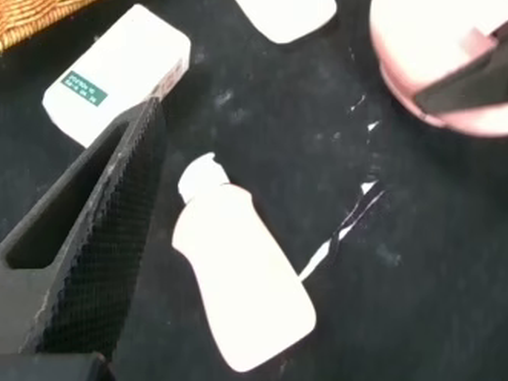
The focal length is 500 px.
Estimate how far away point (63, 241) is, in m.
0.082
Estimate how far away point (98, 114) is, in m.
0.264
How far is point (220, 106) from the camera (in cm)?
32.6
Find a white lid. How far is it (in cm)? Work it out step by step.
Location: (203, 177)
Endpoints: (178, 187), (221, 166)
Apparent size = √((221 - 178)² + (187 - 166)²) = 48 px
Physical size ≈ 2.7 cm
Depth = focal length · physical size / apparent size = 500 · 2.7 / 48 = 28.1 cm
